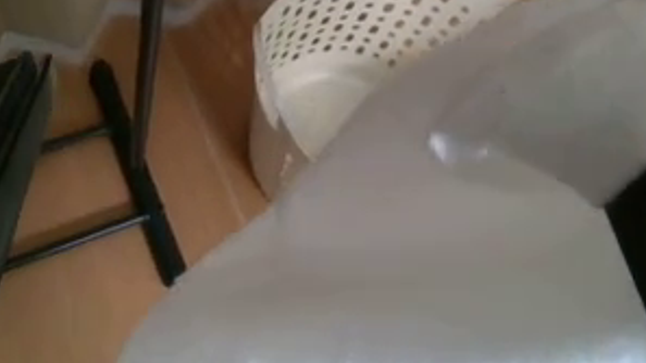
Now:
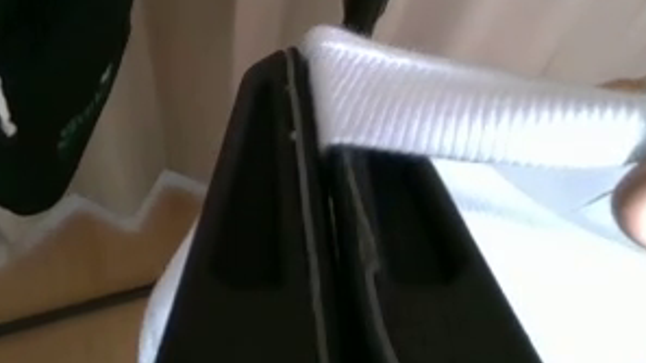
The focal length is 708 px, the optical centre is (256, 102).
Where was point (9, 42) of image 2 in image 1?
out of view
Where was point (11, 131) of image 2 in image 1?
out of view
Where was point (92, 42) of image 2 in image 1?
out of view
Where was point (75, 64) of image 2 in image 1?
out of view
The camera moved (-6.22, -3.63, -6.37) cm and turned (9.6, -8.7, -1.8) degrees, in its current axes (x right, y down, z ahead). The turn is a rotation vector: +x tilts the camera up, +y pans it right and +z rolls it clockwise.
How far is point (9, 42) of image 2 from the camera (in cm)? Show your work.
In image 1: out of view, so can't triangulate
Estimated depth ≈ 49.9 cm
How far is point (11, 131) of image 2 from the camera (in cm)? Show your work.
In image 1: out of view, so can't triangulate
Estimated depth ≈ 52.0 cm
